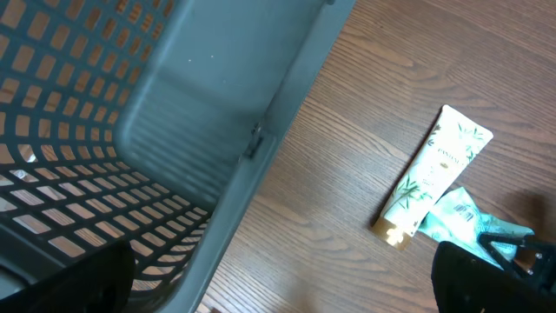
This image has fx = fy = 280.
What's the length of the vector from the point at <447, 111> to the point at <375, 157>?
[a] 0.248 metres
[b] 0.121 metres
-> b
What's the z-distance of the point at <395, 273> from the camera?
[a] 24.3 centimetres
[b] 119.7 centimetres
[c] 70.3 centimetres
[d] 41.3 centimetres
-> d
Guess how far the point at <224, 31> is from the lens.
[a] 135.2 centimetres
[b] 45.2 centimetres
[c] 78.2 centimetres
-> b
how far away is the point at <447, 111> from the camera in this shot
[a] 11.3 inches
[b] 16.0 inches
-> b
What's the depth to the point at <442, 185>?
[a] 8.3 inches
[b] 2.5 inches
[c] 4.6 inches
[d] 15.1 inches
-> d
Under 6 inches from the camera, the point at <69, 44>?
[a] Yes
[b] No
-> b
